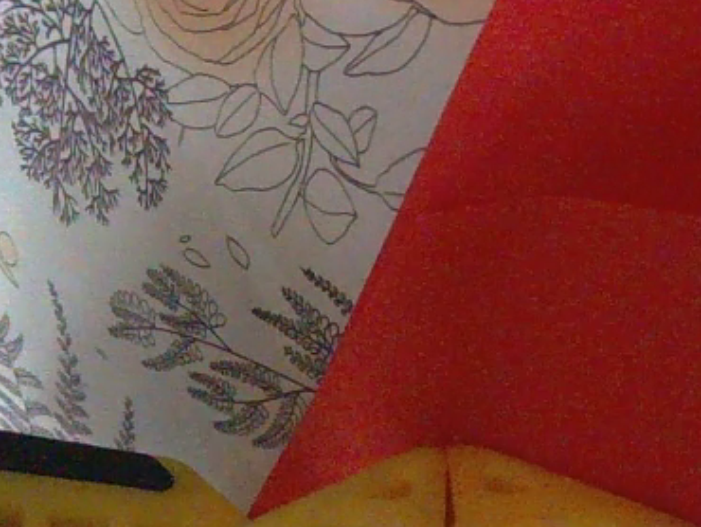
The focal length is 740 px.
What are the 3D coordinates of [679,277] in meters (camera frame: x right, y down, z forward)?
(0.030, 0.001, 0.064)

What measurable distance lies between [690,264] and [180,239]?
0.264 feet

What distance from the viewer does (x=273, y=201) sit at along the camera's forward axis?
103mm

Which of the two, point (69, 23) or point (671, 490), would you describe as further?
point (69, 23)

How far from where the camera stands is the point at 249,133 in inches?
4.06

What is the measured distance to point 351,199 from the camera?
0.308ft

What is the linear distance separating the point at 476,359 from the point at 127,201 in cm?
7.0

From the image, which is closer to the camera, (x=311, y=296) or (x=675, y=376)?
(x=675, y=376)

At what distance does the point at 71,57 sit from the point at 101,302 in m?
0.044

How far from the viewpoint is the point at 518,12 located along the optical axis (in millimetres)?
66

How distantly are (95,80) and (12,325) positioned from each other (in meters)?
0.068

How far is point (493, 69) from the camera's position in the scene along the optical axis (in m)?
0.070

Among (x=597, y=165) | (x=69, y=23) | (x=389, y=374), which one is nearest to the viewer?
(x=597, y=165)

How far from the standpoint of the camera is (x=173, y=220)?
0.120 metres

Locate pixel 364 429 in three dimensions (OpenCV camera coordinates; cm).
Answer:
(0.2, 2.1, 9.8)

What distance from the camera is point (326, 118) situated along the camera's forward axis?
93mm

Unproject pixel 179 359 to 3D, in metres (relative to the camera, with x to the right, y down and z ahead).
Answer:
(-0.028, 0.016, 0.130)

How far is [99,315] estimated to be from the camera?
14.3cm

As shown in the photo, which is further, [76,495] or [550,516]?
[76,495]

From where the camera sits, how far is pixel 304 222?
101mm

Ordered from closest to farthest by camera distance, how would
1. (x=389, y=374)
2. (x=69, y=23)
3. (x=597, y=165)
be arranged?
(x=597, y=165), (x=389, y=374), (x=69, y=23)

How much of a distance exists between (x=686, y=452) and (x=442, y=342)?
2.9 centimetres
